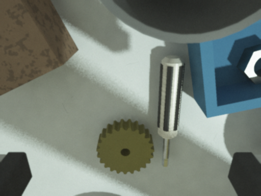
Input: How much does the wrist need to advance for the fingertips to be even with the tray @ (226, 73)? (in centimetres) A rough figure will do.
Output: Approximately 9 cm.
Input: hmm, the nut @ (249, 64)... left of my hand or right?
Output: Right.
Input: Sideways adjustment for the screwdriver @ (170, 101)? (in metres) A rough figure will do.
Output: 0.03 m right.
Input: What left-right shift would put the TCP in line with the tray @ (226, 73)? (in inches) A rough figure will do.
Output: 3 in right.
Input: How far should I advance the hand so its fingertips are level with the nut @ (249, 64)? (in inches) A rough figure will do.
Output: Approximately 3 in.
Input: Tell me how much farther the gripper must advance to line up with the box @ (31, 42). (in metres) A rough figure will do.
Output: Approximately 0.04 m.
